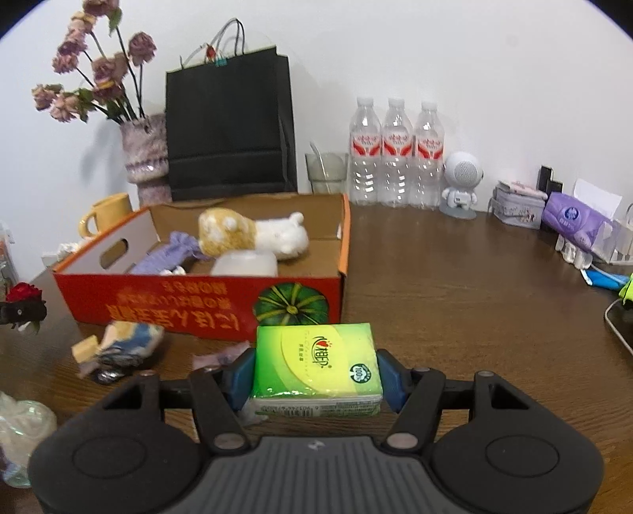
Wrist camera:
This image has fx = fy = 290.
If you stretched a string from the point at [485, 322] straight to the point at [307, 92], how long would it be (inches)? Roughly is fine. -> 22 in
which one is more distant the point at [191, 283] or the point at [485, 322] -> the point at [485, 322]
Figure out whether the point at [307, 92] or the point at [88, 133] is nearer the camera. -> the point at [307, 92]
